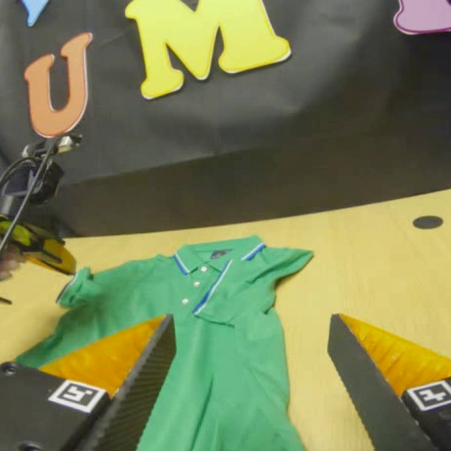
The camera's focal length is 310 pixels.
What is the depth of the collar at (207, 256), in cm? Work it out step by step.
Physical size: about 15.2 cm
Edges: (175, 261), (261, 250)
Apparent size = sqrt((261 - 175)^2 + (261 - 250)^2) = 87 px
Distance from the camera = focal length * physical size / apparent size = 310 * 15.2 / 87 = 54.2 cm
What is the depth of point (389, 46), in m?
0.48
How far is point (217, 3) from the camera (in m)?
0.56
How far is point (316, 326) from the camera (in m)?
0.30
